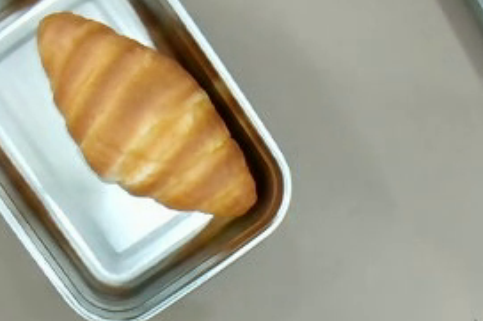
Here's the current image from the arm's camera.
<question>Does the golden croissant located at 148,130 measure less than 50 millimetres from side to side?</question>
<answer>no</answer>
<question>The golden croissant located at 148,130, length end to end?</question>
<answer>121 millimetres end to end.</answer>
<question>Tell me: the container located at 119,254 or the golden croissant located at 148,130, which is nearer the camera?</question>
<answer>The golden croissant is nearer the lens.</answer>
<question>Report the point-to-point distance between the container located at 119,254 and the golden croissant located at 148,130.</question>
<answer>About 83 millimetres apart.</answer>
